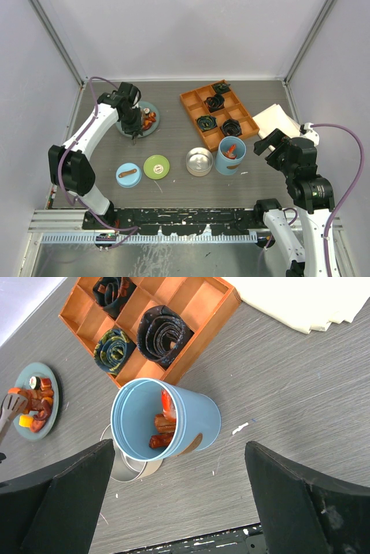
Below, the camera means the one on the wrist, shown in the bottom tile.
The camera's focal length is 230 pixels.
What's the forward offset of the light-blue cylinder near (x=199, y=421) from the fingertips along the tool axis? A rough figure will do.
Around 11 cm.
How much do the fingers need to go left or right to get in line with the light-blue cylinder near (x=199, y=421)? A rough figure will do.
Right: 3 cm.
